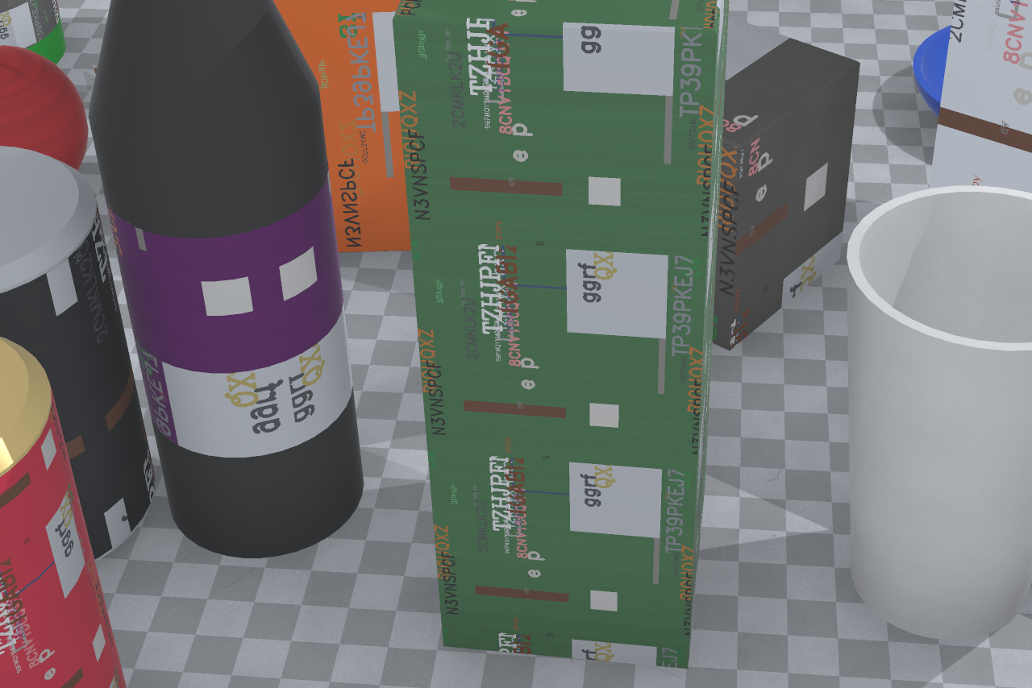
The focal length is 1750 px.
Any idea how far the box seen at column 564, row 312 is from the cup seen at column 942, row 409? In centimetres, please. 9.7
distance camera the cup seen at column 942, row 409
In centimetres, please. 42.6
If I'm looking through this camera, how far away is the box seen at column 564, row 312? In centimetres, please. 40.8
